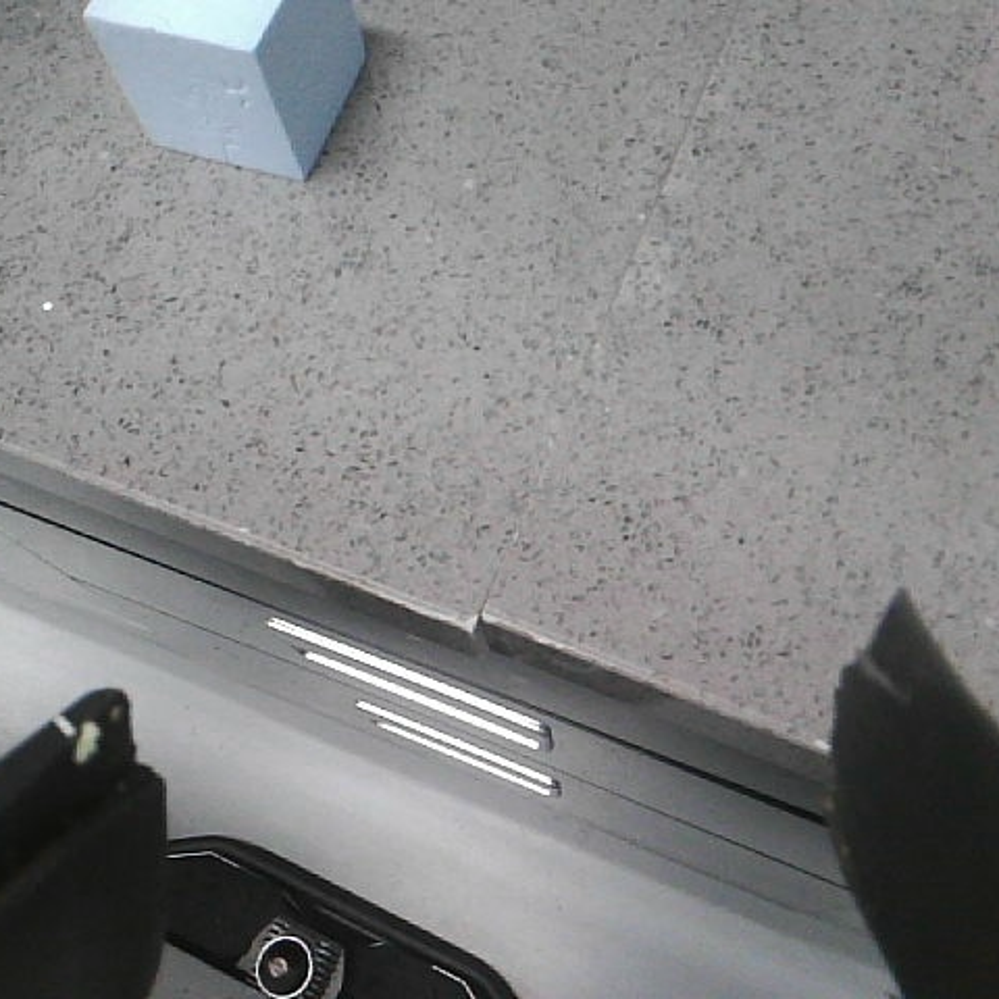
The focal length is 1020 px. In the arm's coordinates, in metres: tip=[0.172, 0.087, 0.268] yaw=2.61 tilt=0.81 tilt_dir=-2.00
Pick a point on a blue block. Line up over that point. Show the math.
Blue block: pixel (234, 82)
Spot straight below the gripper: (564, 873)
Error right in the picture ≈ -0.085 m
Error up in the picture ≈ 0.226 m
Picture right, in the arm's axes = (cos(yaw), sin(yaw)) = (cos(2.61), sin(2.61)) = (-0.862, 0.507)
Picture up, in the arm's axes = (-sin(yaw), cos(yaw)) = (-0.507, -0.862)
Move = error right · picture right + error up · picture up = -0.085 · (-0.862, 0.507) + 0.226 · (-0.507, -0.862) = (-0.041, -0.238) m
Target = tip + move = (0.172, 0.087) + (-0.041, -0.238) = (0.131, -0.151) m
Distance to move = √((-0.041)² + (-0.238)²) = 0.242 m
Lined up to begin with (within 0.02 m)? 0.242 ≥ 0.02, so no
